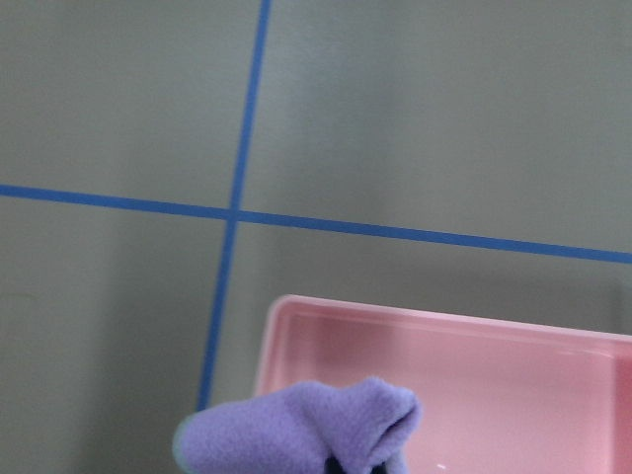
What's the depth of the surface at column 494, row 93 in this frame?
That's 45.4 cm.
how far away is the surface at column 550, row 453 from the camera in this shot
Approximately 39.8 cm.
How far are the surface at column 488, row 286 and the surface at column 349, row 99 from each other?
About 22.1 cm.
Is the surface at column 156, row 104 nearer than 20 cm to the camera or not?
No
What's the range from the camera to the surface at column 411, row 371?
It's about 40.1 cm away.
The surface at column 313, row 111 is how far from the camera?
It's 43.8 cm away.
